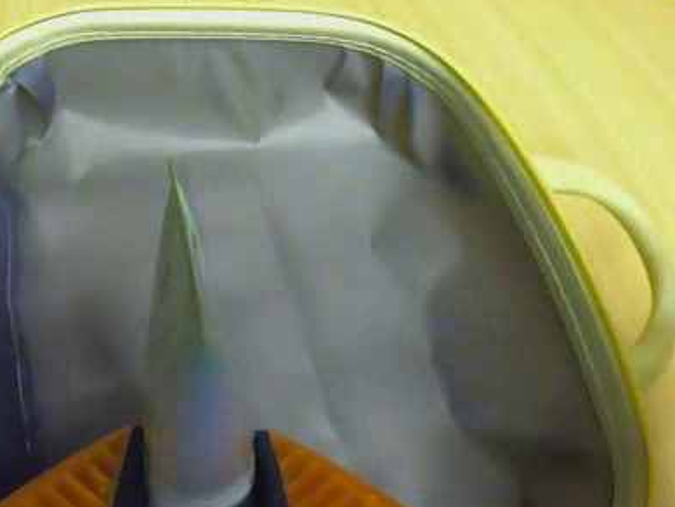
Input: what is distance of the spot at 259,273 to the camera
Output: The depth is 22.7 cm.
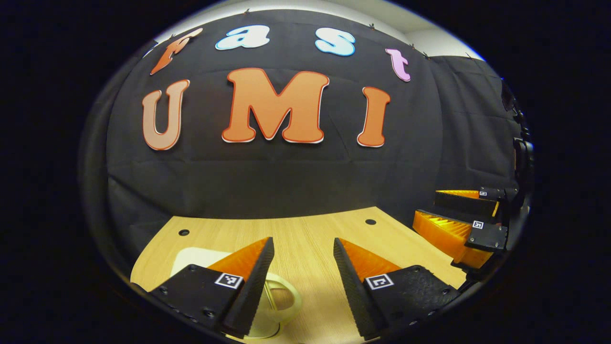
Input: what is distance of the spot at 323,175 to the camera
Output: The depth is 64.8 cm.
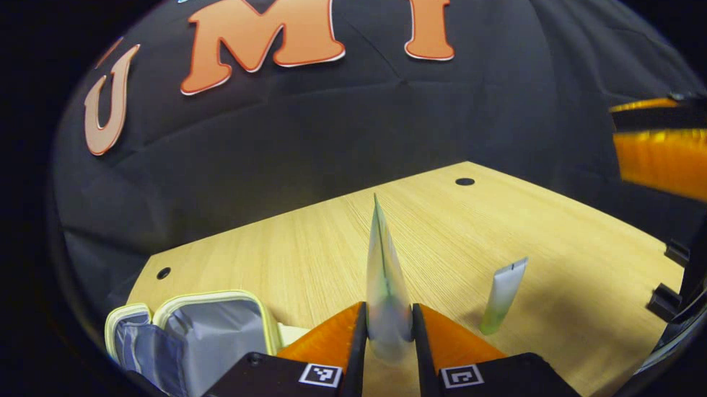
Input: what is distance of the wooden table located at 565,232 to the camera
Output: The depth is 29.8 cm.
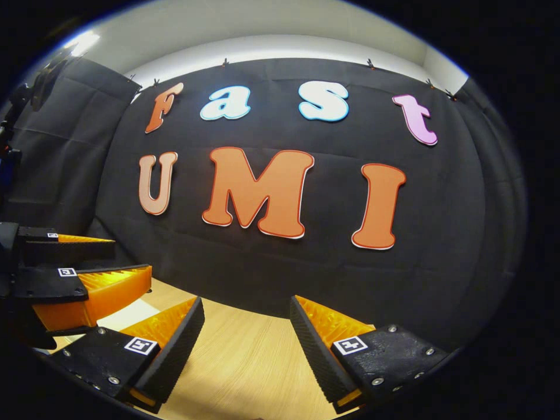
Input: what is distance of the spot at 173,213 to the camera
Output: The depth is 67.8 cm.
